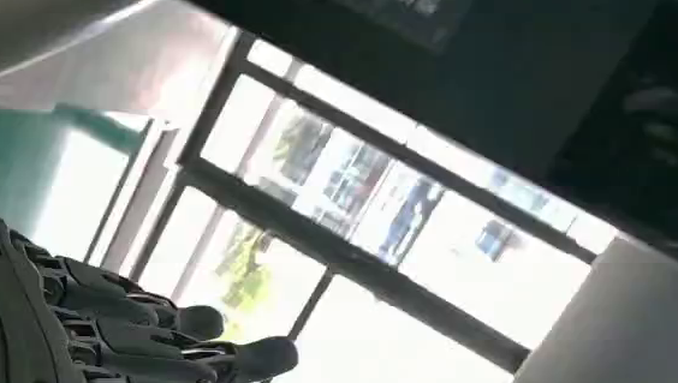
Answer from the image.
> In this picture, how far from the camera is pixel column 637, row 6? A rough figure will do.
0.37 m
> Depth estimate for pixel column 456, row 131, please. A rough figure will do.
0.39 m
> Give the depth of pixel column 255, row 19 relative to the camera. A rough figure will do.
0.39 m
